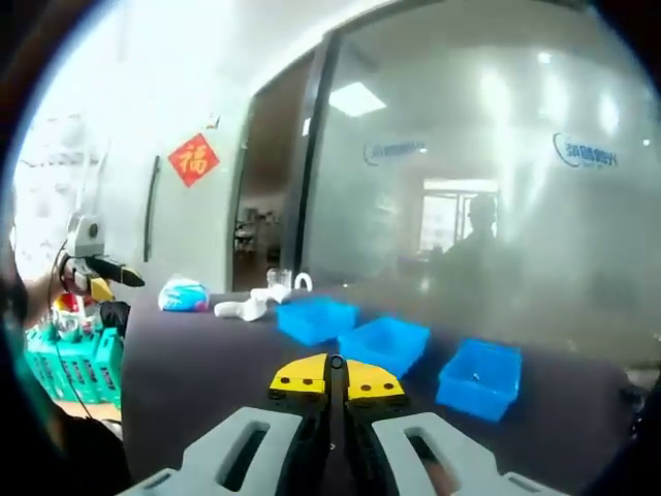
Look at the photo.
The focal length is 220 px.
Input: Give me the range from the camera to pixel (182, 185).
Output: 125.8 centimetres
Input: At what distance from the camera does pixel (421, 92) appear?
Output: 55.6 centimetres
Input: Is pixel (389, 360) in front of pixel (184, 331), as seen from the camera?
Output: yes
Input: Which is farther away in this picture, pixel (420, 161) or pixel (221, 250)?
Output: pixel (221, 250)
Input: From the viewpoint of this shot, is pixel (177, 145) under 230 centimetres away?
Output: yes
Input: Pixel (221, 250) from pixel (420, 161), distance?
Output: 155.2 centimetres
